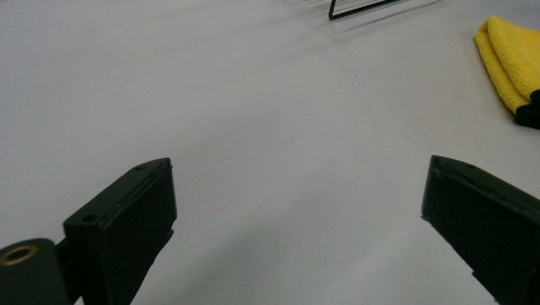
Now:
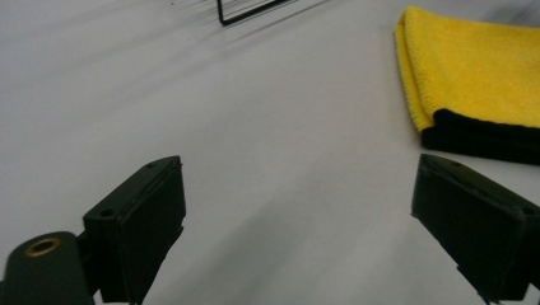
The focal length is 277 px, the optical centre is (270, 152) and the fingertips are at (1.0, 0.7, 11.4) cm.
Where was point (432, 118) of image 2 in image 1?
[528, 97]
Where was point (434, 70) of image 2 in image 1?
[525, 63]
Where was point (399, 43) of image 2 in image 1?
[483, 45]
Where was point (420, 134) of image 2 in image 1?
[515, 111]
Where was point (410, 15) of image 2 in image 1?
[494, 23]
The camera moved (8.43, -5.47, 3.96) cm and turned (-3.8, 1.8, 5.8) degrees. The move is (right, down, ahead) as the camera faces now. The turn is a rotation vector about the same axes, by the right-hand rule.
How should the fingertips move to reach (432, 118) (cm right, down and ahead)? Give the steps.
Same point in image 1: (528, 97)
Lens distortion: small
Corrected for the turn = (528, 97) rotated by (3.8, -1.8, -5.8) degrees = (509, 54)
Shift in x = 509 - 432 = 77 px
Pixels from centre = 509 - 270 = 239 px
Depth = (focal length * move right - pixels from centre * move ahead) / shift = (277 * 8.43 - 239 * 3.96) / 77 = (2335.11 - 946.44) / 77 = 1388.67 / 77 = 18.0 cm
Right of the camera = (x - centre x) * depth / focal length = (432 - 270) * 18.0 / 277 = 10.5 cm
Down from the camera = (y - centre y) * depth / focal length = (118 - 152) * 18.0 / 277 = -2.2 cm
From the fingertips = (right, down, depth) - fingertips = (10.5, -2.2, 18.0) - (1.0, 0.7, 11.4) = (9.5, -2.9, 6.6) cm
If I closed now, would that point be between the fingertips? no
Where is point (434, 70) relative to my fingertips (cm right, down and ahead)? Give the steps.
Same point in image 1: (525, 63)
Lens distortion: small
Corrected for the turn = (525, 63) rotated by (3.8, -1.8, -5.8) degrees = (505, 20)
Shift in x = 505 - 434 = 71 px
Pixels from centre = 505 - 270 = 235 px
Depth = (focal length * move right - pixels from centre * move ahead) / shift = (277 * 8.43 - 235 * 3.96) / 71 = (2335.11 - 930.6) / 71 = 1404.51 / 71 = 19.8 cm
Right of the camera: about 11.8 cm
Down from the camera: about -6.0 cm
From the fingertips = (right, down, depth) - fingertips = (11.8, -6.0, 19.8) - (1.0, 0.7, 11.4) = (10.8, -6.7, 8.4) cm
If I closed now, would that point be between the fingertips? no
